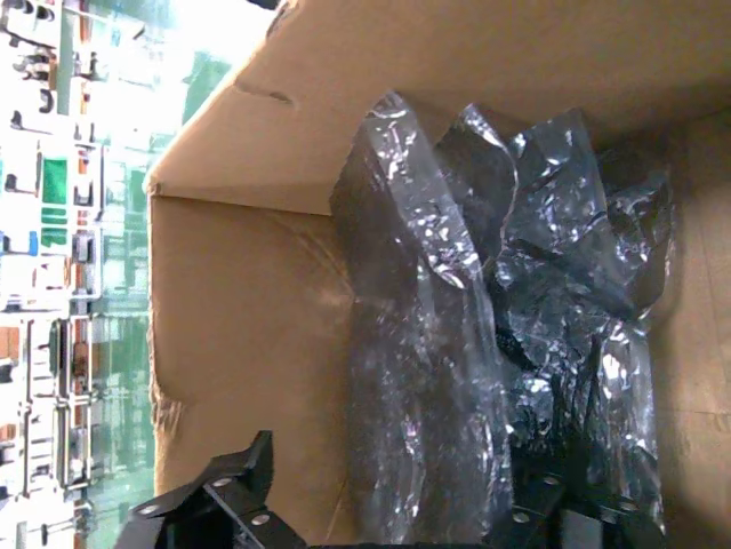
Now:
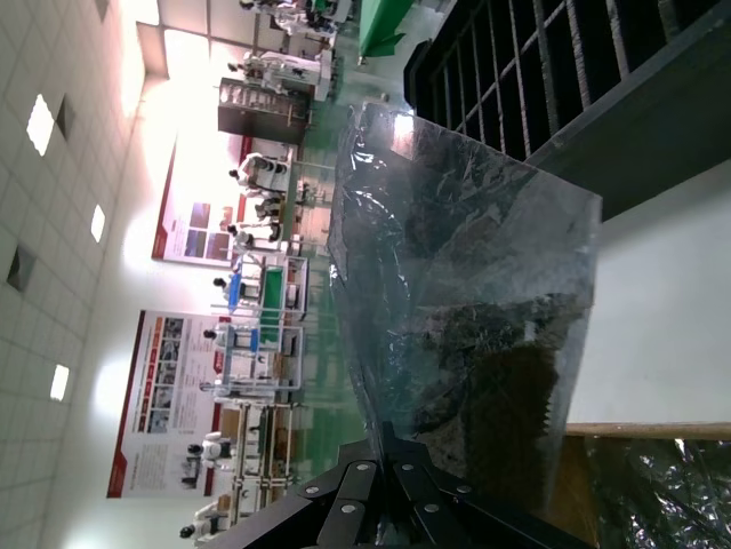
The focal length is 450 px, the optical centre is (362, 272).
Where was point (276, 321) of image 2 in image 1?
[64, 221]
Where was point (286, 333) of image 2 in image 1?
[79, 235]
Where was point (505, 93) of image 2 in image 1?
out of view
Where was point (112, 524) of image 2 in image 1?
out of view
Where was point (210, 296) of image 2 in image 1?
out of view
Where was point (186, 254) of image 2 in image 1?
out of view
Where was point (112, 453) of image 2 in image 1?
out of view
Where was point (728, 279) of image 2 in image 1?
out of view
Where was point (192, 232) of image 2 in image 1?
out of view
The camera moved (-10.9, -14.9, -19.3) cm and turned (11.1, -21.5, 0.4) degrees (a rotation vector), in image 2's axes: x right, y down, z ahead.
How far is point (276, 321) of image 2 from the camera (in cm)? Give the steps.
Same point in image 1: (64, 221)
Lens distortion: small
With the camera's turn undone = (64, 221) rotated by (-11.1, 21.5, -0.4) degrees = (267, 312)
Disparity in x = 267 − 276 = -9 px, too small to triangulate
Depth by eye ≈ 570.4 cm
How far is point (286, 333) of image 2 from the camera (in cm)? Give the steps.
Same point in image 1: (79, 235)
Lens distortion: small
With the camera's turn undone = (79, 235) rotated by (-11.1, 21.5, -0.4) degrees = (277, 324)
Disparity in x = 277 − 286 = -9 px, too small to triangulate
Depth by eye ≈ 570.3 cm
